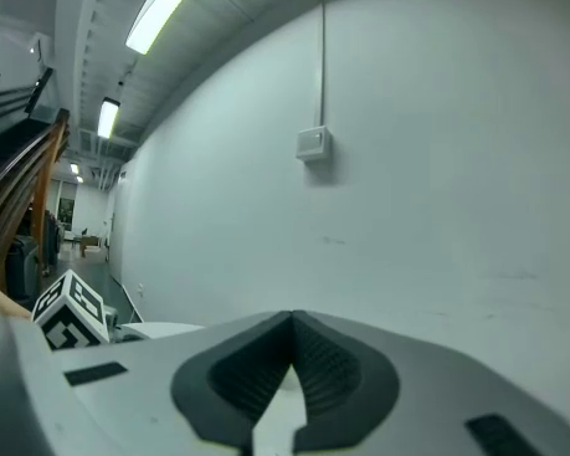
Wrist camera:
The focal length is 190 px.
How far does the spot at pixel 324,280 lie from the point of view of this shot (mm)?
473 millimeters.
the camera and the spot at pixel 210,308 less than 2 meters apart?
Yes.
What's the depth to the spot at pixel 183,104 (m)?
1.331 meters.
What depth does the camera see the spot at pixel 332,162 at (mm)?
487 millimeters.
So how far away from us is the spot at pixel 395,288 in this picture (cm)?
36.9 centimeters.
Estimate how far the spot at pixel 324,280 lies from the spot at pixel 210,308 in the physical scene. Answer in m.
0.568 meters.
